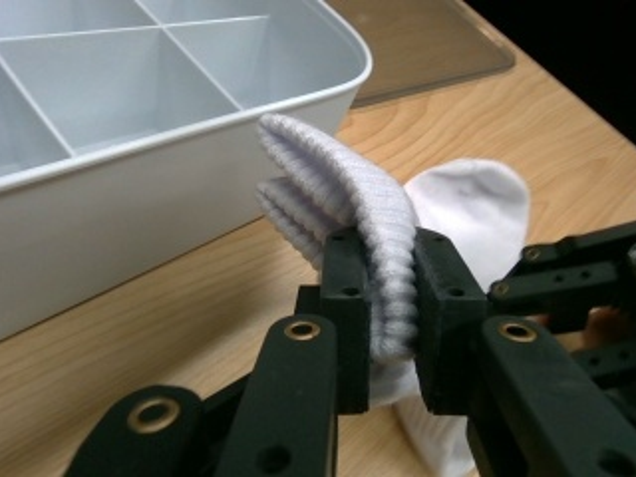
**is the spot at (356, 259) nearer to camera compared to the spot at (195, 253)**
Yes.

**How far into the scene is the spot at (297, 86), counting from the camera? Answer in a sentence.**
The estimated depth of the spot at (297, 86) from the camera is 300 millimeters.

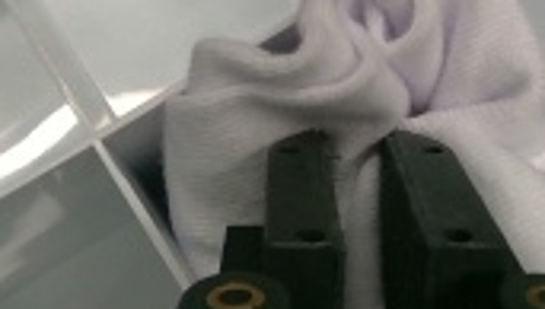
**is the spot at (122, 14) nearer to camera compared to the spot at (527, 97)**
No.

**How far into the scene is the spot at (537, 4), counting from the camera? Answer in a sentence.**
The estimated depth of the spot at (537, 4) from the camera is 274 millimeters.

